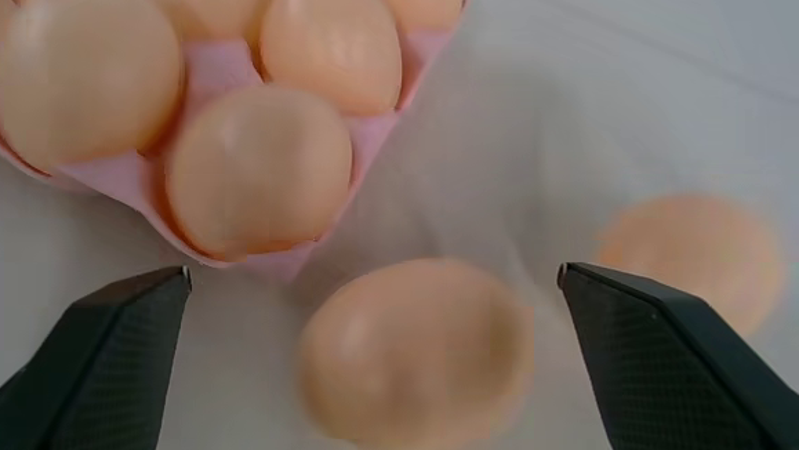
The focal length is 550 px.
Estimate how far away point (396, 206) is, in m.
0.15
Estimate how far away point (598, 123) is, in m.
0.18
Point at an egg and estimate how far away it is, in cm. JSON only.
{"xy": [417, 351], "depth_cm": 9.9}
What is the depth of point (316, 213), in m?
0.12
